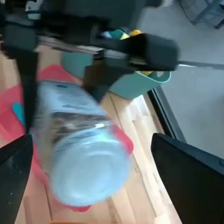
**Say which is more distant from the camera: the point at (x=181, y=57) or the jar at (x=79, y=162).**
point at (x=181, y=57)

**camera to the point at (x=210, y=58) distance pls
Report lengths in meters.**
3.03

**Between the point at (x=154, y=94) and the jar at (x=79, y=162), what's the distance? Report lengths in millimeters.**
559

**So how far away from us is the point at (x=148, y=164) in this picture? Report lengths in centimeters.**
53

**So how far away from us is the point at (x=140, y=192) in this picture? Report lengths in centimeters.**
48

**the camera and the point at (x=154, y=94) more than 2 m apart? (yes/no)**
No

